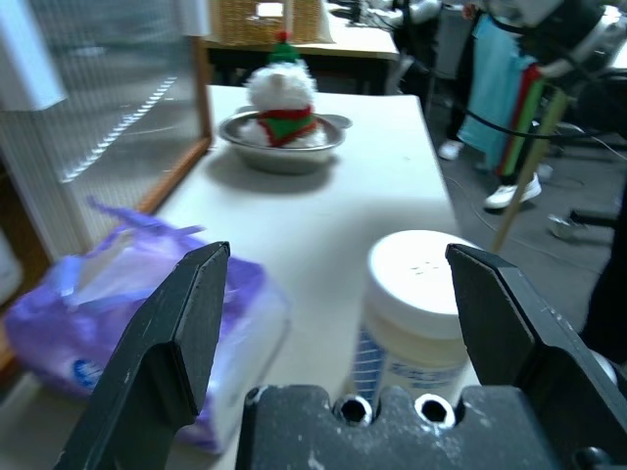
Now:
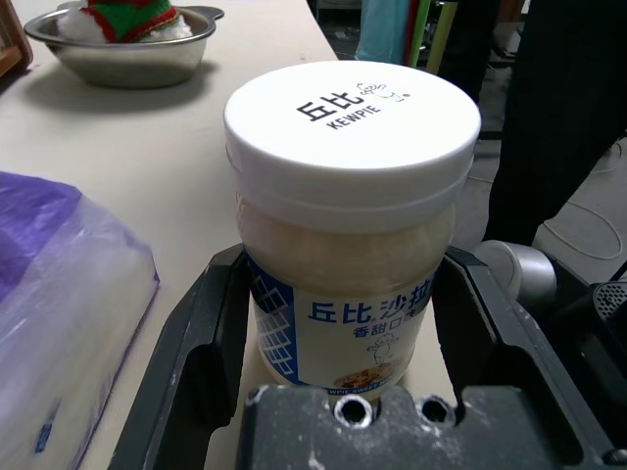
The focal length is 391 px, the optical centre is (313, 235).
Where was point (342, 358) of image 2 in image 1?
hidden
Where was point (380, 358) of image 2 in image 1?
hidden
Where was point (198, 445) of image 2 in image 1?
on the gripper
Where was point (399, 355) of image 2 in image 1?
hidden
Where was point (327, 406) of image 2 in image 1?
on the gripper
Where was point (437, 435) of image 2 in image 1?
on the gripper
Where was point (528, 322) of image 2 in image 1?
on the gripper
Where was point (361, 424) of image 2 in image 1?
on the gripper
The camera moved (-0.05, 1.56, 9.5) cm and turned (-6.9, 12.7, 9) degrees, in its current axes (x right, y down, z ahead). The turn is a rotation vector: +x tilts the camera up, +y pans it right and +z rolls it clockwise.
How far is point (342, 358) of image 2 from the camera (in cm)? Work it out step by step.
In image 1: hidden, so can't triangulate
Depth ≈ 9.8 cm
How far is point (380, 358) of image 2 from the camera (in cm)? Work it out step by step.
In image 1: hidden, so can't triangulate
Depth ≈ 10.2 cm
